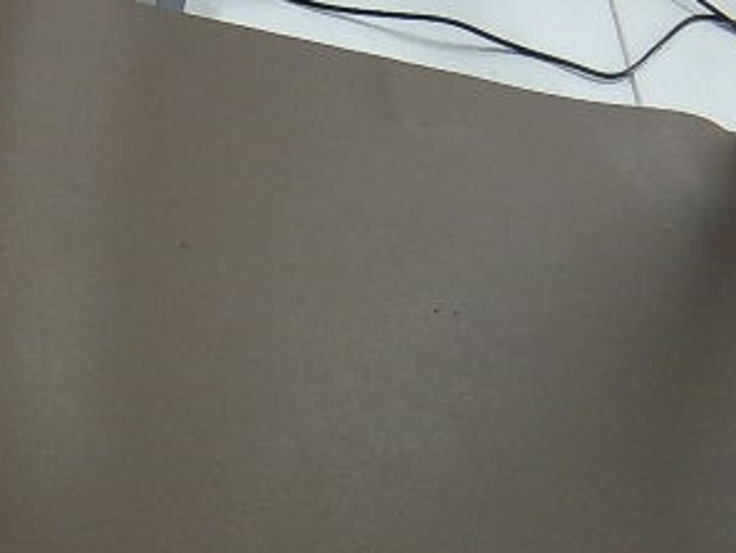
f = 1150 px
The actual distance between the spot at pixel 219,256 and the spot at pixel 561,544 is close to 5.6 in.
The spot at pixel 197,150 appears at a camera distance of 16.1 in.
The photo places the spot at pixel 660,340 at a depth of 17.1 in.
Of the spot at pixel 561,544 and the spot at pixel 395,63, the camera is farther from the spot at pixel 395,63.
